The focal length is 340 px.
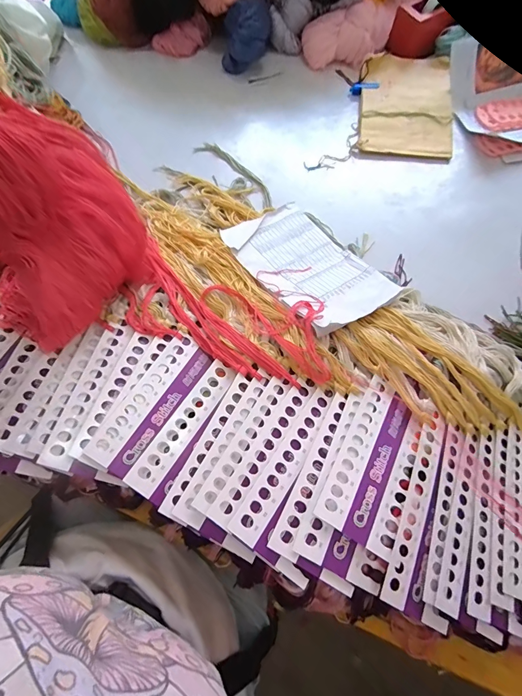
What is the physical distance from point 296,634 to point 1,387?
1.129 meters

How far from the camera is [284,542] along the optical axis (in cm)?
30.0

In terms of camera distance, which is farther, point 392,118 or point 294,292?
point 392,118

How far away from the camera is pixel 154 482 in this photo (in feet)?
1.032

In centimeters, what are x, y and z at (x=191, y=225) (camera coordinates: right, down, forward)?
(-9.6, -16.9, 47.6)

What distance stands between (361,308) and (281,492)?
22.0 centimetres

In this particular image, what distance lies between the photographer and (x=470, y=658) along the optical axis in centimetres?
34.1

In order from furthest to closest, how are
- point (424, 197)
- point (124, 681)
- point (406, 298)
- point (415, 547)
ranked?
point (424, 197)
point (406, 298)
point (415, 547)
point (124, 681)

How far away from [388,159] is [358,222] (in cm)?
13.8

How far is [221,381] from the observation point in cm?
36.7

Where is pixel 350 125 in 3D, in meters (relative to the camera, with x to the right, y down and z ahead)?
(0.150, -0.375, 0.581)

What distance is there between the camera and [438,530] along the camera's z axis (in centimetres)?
31.5

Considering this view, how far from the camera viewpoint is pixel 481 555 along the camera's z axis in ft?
1.033

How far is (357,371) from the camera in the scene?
373 mm

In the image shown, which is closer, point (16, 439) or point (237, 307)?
point (16, 439)

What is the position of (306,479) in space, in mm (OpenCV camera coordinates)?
(42, 123, 321)

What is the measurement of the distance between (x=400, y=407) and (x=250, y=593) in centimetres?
32.9

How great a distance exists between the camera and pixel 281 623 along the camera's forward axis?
3.445ft

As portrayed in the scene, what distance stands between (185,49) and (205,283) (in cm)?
53.4

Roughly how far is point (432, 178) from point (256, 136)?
0.960 feet

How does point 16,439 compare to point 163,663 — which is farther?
point 16,439

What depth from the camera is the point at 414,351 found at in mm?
382

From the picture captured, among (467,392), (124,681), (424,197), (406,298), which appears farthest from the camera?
(424,197)
